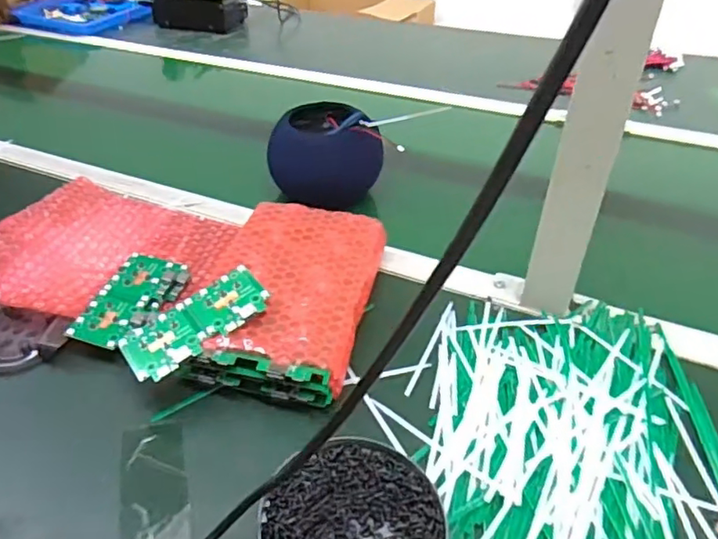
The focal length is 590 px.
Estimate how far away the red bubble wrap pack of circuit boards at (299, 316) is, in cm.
52.2
